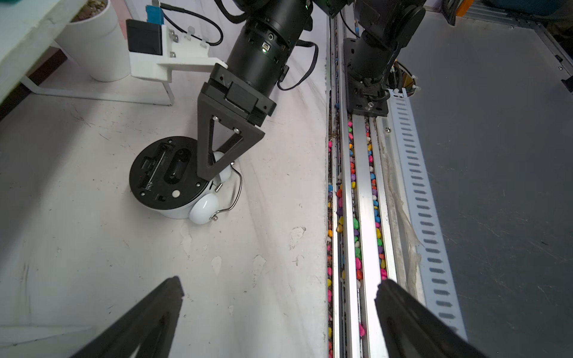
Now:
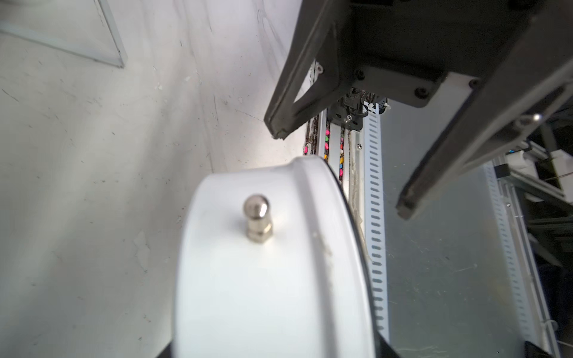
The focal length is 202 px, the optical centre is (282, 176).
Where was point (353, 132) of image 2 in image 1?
[379, 119]
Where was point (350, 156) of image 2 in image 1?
[379, 141]
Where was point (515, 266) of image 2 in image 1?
out of view
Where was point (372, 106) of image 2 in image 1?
[398, 91]
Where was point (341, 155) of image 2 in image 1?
[369, 142]
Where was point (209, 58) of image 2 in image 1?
hidden
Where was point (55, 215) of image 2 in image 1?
[126, 214]
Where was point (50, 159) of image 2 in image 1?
[124, 175]
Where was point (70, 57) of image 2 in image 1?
[138, 106]
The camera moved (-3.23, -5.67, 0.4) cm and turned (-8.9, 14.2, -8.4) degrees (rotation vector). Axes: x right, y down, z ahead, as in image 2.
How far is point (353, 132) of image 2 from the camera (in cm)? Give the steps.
Match in image 1: (379, 119)
Lens distortion: small
Corrected for the turn = (379, 119) rotated by (8.9, -14.2, 8.4) degrees = (335, 101)
Disparity in y = 101 − 132 = -31 px
Pixels from centre = 101 − 176 = -75 px
Depth = (focal length × move down − pixels from centre × move ahead) ÷ disparity = (202 × (-5.67) − (-75) × 0.4) ÷ (-31) = (-1145.34 − (-30)) ÷ (-31) = -1115.34 ÷ (-31) = 36.0 cm
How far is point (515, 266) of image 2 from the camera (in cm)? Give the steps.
Match in image 1: out of view, so can't triangulate
Depth by eye ≈ 44.1 cm
